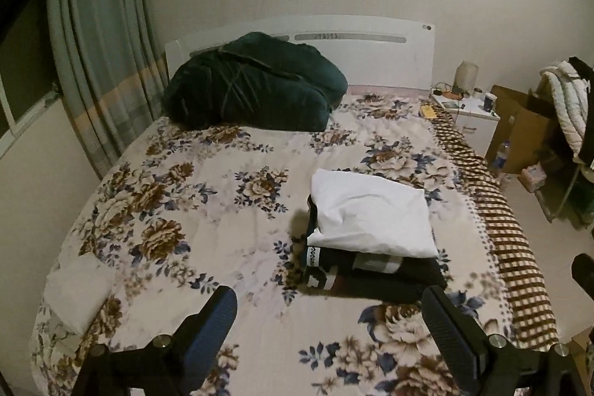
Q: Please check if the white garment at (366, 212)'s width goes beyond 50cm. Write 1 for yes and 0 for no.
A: 0
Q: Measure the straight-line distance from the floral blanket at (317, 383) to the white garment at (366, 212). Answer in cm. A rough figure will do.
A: I get 33cm.
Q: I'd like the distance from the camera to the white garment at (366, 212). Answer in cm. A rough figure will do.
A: Close to 47cm.
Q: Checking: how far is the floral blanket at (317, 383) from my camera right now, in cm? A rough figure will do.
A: About 40cm from the camera.
